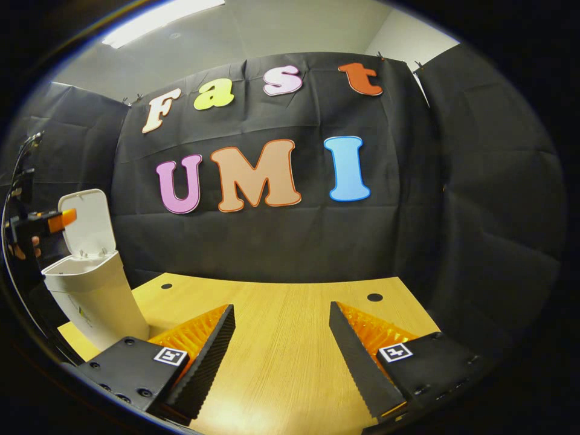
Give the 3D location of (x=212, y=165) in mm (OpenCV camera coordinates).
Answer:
(-344, -280, 837)

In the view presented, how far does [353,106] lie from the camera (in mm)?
715

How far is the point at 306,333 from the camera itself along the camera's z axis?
0.441 meters

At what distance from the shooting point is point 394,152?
701mm

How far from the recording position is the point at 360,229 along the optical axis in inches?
29.80

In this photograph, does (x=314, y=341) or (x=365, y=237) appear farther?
(x=365, y=237)

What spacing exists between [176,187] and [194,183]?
4.50 inches

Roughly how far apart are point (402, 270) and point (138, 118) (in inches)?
74.38

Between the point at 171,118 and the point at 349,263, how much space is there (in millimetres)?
1273

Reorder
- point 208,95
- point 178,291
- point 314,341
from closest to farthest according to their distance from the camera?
point 314,341 → point 178,291 → point 208,95

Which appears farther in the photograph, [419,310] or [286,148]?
[286,148]

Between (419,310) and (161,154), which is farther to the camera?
(161,154)

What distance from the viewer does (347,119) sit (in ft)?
2.382

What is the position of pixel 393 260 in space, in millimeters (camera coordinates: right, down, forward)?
(441, 191, 747)

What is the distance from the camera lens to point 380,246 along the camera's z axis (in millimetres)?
750

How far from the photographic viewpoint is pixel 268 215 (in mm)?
813

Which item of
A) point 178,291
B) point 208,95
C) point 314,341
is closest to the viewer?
point 314,341

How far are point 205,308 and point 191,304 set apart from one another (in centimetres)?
6.9

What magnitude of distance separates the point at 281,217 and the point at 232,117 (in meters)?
0.593

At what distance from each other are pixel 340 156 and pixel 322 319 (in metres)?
0.661

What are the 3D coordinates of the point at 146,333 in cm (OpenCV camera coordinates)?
(-41.2, 37.3, 36.2)

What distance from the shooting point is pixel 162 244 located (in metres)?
0.906

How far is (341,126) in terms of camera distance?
2.407ft
